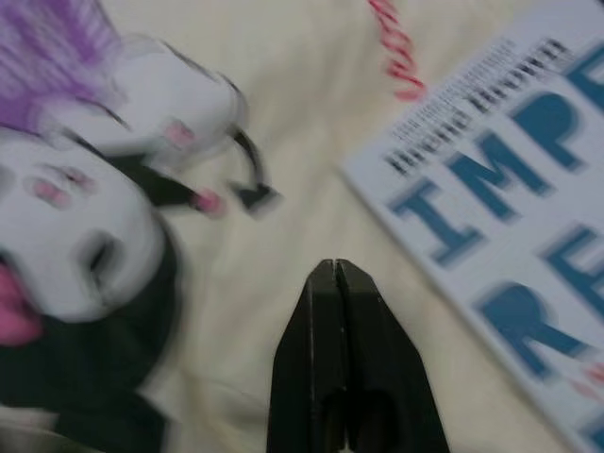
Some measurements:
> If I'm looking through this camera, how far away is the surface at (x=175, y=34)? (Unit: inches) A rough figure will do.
8 inches.
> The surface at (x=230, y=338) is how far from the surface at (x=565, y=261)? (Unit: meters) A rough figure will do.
About 0.16 meters, straight-line.
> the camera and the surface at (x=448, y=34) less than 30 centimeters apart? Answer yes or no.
Yes
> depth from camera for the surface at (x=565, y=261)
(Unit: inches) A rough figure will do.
7 inches or so.
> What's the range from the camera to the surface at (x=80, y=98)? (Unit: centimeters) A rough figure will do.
That's 19 centimeters.
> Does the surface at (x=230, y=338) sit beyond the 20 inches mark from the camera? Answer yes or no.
No
